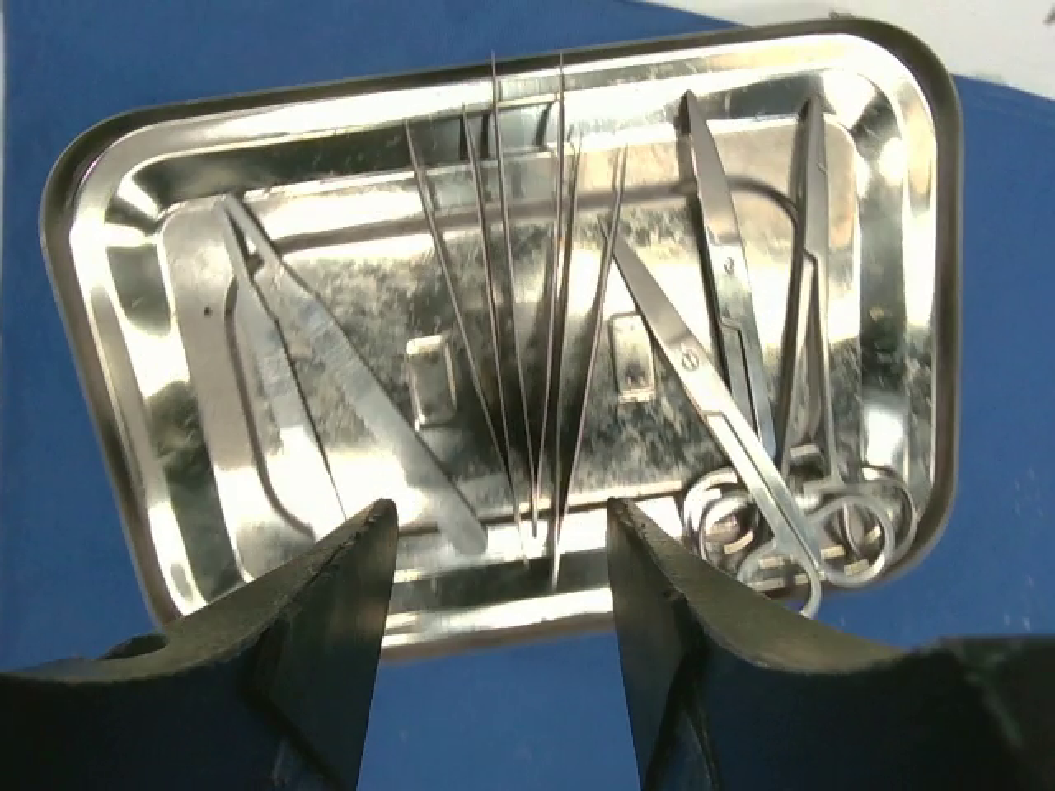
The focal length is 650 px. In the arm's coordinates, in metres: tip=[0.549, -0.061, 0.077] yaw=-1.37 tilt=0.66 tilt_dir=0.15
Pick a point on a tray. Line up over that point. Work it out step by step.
Tray: pixel (221, 503)
Going straight down, the gripper lands at: (502, 452)
Gap right in the picture ~ -0.087 m
Gap up in the picture ~ -0.016 m
Picture right, in the arm's axes = (cos(yaw), sin(yaw)) = (cos(-1.37), sin(-1.37)) = (0.199, -0.980)
Picture up, in the arm's axes = (-sin(yaw), cos(yaw)) = (0.980, 0.199)
Move = gap right * picture right + gap up * picture up = -0.087 * (0.199, -0.980) + (-0.016) * (0.980, 0.199) = (-0.033, 0.082) m
Target = tip + move = (0.549, -0.061) + (-0.033, 0.082) = (0.516, 0.021) m
Length of the move = sqrt((-0.033)**2 + 0.082**2) = 0.088 m
Lined up already (within 0.02 m)? 0.088 >= 0.02, so no
